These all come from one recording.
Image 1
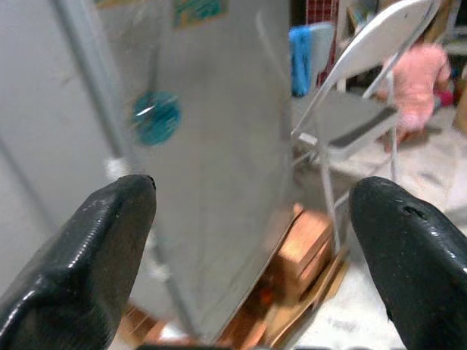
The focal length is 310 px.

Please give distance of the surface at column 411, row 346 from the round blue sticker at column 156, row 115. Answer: 365mm
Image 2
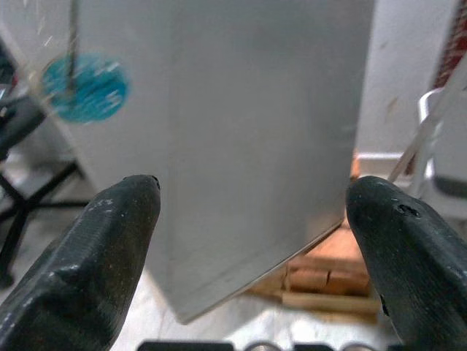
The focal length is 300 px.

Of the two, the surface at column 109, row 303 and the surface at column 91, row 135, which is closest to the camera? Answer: the surface at column 109, row 303
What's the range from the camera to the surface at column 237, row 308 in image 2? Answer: 841mm
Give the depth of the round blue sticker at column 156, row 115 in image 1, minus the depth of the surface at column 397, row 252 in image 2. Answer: 317mm
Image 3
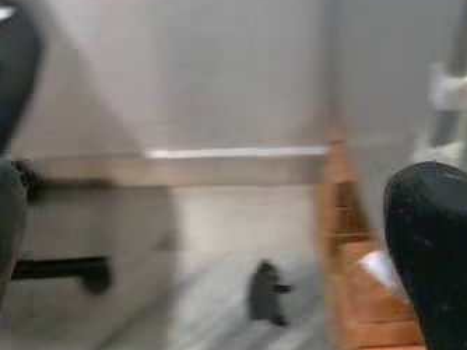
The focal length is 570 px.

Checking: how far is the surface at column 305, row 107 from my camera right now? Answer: 1067mm
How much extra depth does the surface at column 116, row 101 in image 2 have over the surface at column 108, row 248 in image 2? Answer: 213mm
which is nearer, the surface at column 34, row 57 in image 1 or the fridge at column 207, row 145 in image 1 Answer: the surface at column 34, row 57 in image 1
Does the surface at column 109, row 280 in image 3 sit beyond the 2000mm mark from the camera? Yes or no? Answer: no
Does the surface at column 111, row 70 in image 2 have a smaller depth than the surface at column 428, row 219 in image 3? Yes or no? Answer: no
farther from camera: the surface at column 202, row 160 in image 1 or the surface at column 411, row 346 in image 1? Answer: the surface at column 202, row 160 in image 1
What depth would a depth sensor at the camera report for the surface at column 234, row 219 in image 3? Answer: 1126mm
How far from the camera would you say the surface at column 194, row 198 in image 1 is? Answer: 491mm
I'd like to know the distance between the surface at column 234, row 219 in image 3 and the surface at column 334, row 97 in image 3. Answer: 306mm
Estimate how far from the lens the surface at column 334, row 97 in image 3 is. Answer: 999mm
